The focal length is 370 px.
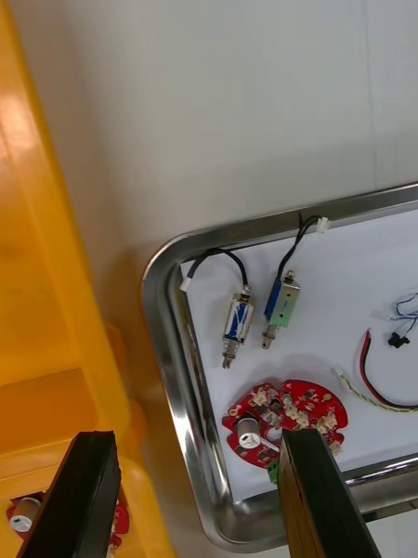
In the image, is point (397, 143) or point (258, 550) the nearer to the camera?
point (397, 143)

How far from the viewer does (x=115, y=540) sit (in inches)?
11.17

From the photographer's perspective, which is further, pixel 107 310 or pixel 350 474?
pixel 350 474

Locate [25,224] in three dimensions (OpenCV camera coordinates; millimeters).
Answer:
(-112, -33, 218)

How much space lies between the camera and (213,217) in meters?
0.233

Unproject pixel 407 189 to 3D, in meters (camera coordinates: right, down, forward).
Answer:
(0.115, -0.052, 0.212)

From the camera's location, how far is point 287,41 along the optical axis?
0.209 m

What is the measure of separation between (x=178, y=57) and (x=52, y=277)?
0.143 metres

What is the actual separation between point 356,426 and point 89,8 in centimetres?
34.1

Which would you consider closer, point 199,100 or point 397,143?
point 199,100

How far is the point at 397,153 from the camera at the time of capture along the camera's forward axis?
0.238 metres

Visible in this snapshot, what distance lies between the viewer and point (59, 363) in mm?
248

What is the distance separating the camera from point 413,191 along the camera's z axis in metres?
0.213

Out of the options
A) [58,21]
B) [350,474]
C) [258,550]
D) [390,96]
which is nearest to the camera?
[58,21]

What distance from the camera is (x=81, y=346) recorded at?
17.7 centimetres

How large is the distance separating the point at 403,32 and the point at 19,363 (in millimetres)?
322

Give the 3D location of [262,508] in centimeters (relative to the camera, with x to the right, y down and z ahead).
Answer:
(4.3, 18.7, 30.1)

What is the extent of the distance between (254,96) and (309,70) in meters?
0.037

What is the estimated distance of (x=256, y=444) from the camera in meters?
0.262

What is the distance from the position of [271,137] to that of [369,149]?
6.6 centimetres

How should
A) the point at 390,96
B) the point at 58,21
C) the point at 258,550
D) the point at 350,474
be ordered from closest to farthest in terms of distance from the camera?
the point at 58,21
the point at 390,96
the point at 258,550
the point at 350,474

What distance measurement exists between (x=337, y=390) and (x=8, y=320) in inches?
9.53

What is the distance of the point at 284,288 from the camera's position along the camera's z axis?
0.782ft
